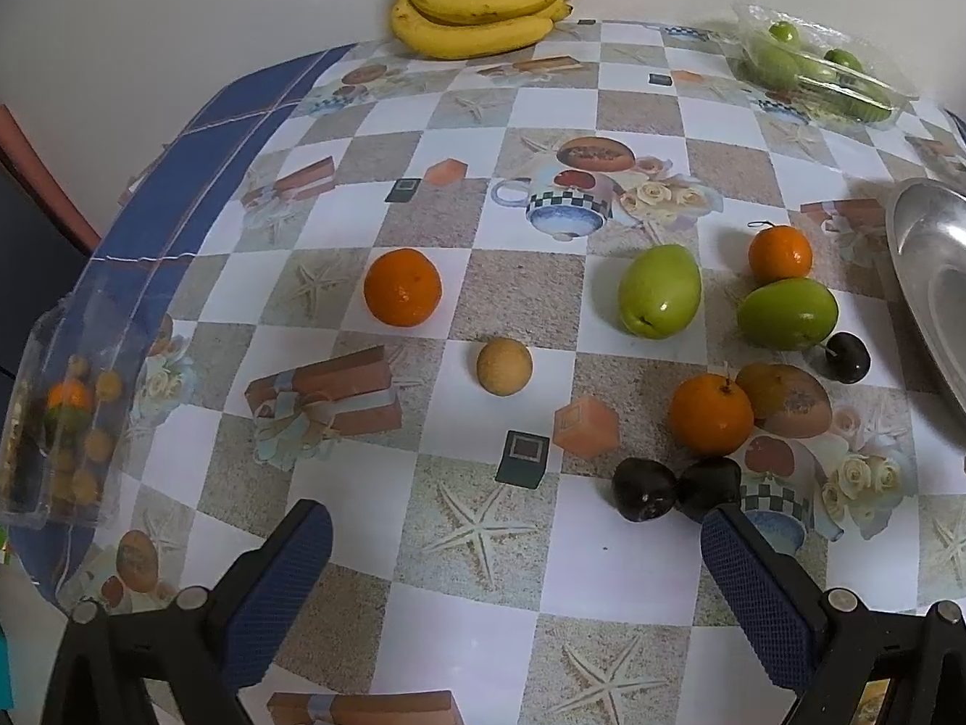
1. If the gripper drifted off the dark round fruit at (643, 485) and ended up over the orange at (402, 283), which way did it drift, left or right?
left
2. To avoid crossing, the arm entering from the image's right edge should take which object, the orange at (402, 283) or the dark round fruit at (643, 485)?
the dark round fruit
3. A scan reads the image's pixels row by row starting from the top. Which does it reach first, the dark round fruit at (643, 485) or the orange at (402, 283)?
the orange
